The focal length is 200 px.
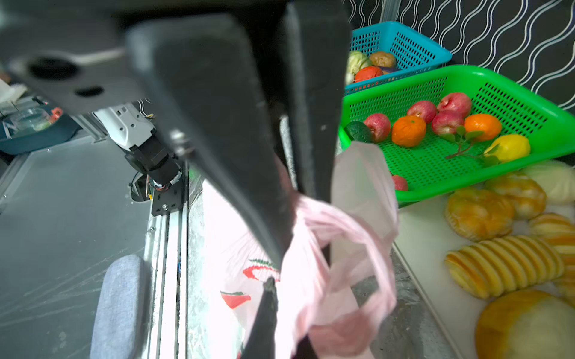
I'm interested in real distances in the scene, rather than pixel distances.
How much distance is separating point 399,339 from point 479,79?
0.530 metres

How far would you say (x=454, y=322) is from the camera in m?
0.287

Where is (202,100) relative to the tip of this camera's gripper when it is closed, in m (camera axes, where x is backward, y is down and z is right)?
(0.052, -0.065, -0.015)

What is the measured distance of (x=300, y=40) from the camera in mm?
49

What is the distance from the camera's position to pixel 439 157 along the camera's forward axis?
0.440 meters

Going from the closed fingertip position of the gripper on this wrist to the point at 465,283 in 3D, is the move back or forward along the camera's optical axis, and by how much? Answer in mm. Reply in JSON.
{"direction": "forward", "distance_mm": 197}

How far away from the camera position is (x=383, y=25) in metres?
0.634

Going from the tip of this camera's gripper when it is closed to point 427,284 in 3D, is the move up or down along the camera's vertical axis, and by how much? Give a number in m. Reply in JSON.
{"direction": "down", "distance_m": 0.113}

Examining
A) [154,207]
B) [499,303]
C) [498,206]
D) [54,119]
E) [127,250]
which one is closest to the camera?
[499,303]

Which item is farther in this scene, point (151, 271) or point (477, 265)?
point (151, 271)

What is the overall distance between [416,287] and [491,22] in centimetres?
55.6

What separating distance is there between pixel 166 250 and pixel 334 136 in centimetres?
45.8

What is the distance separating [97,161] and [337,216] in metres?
0.769

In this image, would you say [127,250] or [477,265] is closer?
[477,265]

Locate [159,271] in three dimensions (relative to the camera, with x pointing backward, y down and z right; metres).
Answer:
(-0.388, 0.177, -0.228)

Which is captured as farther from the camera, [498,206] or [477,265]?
[498,206]

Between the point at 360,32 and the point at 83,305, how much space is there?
0.932m

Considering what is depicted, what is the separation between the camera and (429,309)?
0.979ft

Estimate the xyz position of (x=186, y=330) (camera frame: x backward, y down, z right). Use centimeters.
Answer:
(-33.0, 24.1, -14.9)

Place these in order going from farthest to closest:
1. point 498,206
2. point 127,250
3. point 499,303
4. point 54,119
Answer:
point 54,119, point 127,250, point 498,206, point 499,303

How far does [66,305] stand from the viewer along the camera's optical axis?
1.226 ft

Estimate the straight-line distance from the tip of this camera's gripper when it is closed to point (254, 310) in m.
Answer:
0.072

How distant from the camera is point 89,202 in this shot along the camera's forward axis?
51.1cm

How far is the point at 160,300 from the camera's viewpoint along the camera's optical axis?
36.1 centimetres

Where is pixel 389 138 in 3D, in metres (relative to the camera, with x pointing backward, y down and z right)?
(-0.485, -0.080, 0.270)

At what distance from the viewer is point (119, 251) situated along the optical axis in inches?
16.60

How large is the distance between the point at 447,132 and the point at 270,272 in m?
0.519
